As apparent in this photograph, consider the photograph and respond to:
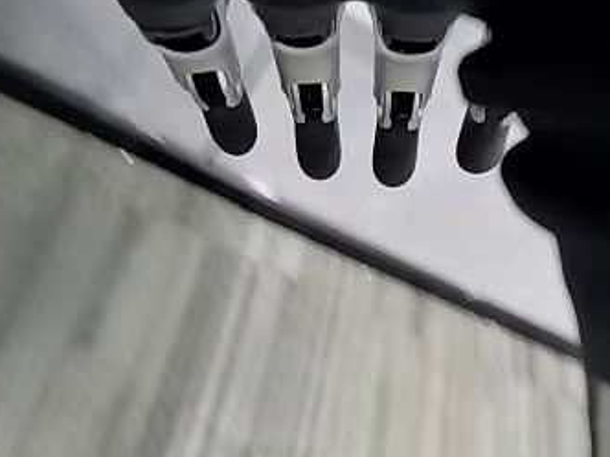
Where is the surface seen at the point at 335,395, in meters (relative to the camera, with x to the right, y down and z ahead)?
(0.041, 0.221, 0.749)

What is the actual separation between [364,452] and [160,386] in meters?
0.278

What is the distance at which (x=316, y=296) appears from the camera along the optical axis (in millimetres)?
802

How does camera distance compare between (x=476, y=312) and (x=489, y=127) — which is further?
(x=476, y=312)

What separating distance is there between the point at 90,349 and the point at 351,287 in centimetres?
36.4

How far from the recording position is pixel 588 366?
0.243 feet

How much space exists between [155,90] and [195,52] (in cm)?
63.8

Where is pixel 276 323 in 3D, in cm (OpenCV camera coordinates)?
(-3.5, 12.5, 75.2)

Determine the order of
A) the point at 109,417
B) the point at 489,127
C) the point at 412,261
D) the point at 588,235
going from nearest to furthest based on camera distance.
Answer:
the point at 588,235 → the point at 489,127 → the point at 109,417 → the point at 412,261

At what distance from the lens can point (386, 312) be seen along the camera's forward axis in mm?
854

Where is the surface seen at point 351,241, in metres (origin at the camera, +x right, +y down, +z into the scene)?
(0.074, 0.020, 0.880)

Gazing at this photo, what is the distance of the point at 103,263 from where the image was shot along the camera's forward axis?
674 millimetres

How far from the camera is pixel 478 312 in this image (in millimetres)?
942

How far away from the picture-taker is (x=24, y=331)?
608mm

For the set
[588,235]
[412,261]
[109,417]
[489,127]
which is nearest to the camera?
[588,235]

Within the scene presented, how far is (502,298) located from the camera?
0.976m

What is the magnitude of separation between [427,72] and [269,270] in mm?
649

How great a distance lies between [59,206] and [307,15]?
61.0cm

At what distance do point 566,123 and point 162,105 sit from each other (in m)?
0.735

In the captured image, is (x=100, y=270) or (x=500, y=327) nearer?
(x=100, y=270)

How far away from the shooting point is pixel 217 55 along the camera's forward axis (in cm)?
13.5

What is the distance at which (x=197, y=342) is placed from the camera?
68.8 cm

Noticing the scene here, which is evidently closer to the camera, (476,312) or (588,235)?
(588,235)
